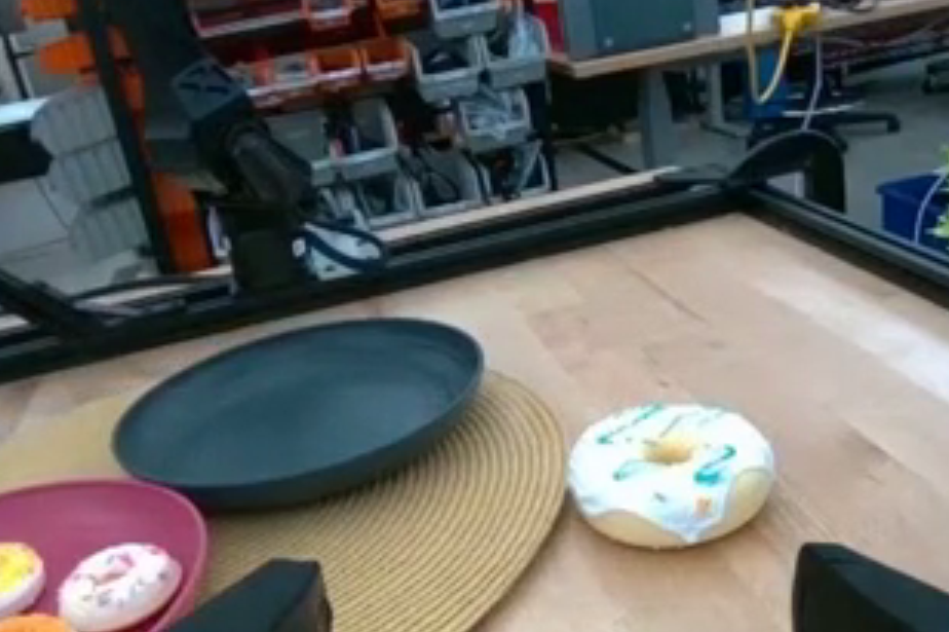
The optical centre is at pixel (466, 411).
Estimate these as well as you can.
1. xyz of the white donut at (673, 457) relative to the camera, in millimeters, axes x right, y down, z forward.
(81, 18, 397)
